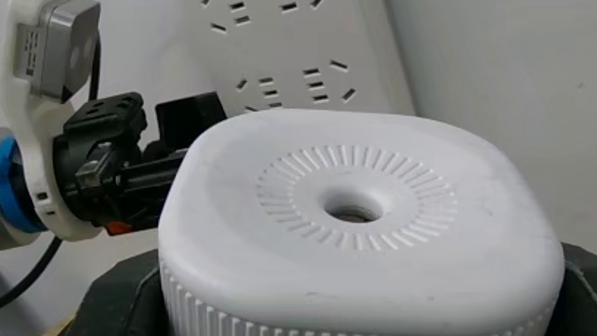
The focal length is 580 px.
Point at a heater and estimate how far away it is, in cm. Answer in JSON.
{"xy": [358, 270], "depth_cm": 6.9}
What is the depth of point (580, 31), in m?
0.206
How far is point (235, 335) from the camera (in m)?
0.067
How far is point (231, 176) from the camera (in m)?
0.087
